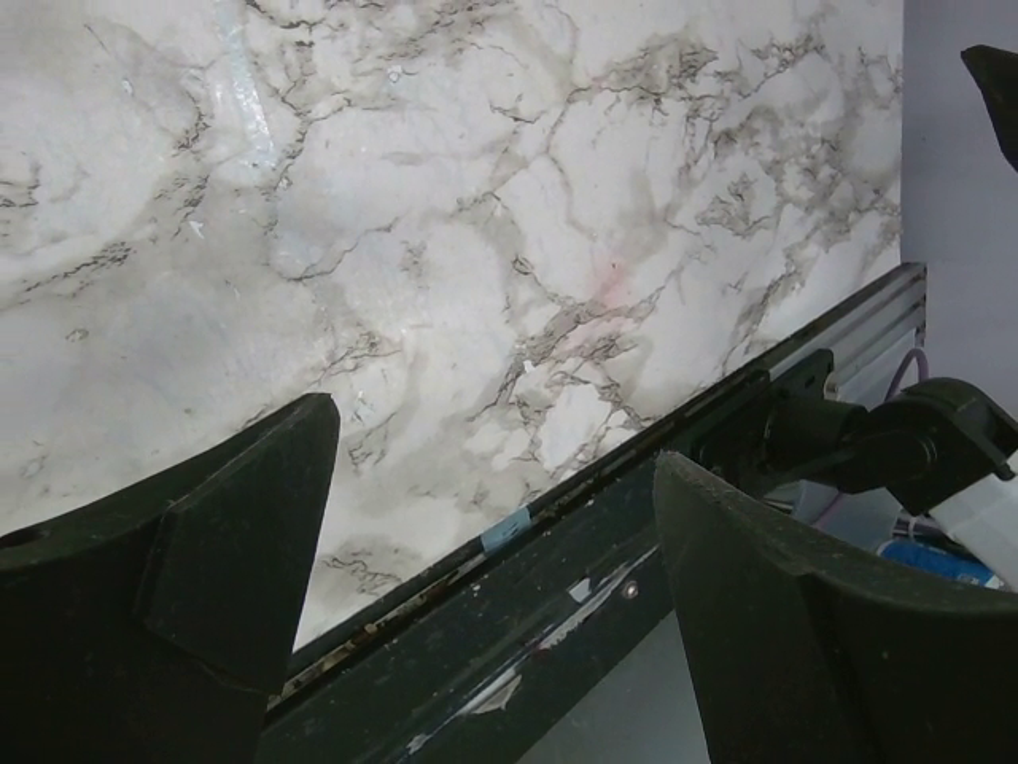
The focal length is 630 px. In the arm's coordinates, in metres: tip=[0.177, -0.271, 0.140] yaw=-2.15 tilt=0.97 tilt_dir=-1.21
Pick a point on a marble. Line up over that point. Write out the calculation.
Marble: at (503, 223)
Where the gripper would land: (288, 402)
Offset right in the image ~ 0.106 m
Offset up in the image ~ 0.075 m
Image right, in the arm's axes = (cos(yaw), sin(yaw)) = (cos(-2.15), sin(-2.15)) = (-0.547, -0.837)
Image up, in the arm's axes = (-sin(yaw), cos(yaw)) = (0.837, -0.547)
Move = offset right * image right + offset up * image up = 0.106 * (-0.547, -0.837) + 0.075 * (0.837, -0.547) = (0.005, -0.130) m
Target = tip + move = (0.177, -0.271) + (0.005, -0.130) = (0.182, -0.401) m
Length of the move = sqrt(0.005**2 + (-0.130)**2) = 0.130 m
Already lined up (within 0.02 m)? 0.130 >= 0.02, so no
